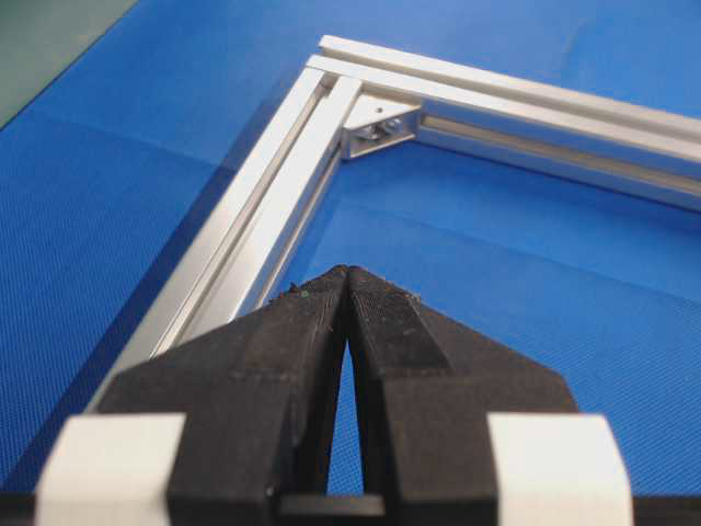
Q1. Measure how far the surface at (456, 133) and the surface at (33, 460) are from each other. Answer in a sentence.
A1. It's about 22.1 centimetres.

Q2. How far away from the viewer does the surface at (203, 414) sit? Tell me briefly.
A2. Roughly 7.1 centimetres.

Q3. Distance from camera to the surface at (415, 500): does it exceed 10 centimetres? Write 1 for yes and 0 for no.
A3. 0

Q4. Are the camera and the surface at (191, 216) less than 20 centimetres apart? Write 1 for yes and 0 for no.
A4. 0

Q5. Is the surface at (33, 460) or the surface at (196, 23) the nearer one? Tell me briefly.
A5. The surface at (33, 460), I think.

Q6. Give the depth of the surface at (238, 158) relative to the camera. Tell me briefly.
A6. Approximately 32.0 centimetres.

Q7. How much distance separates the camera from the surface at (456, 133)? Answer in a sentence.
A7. It's about 32.4 centimetres away.

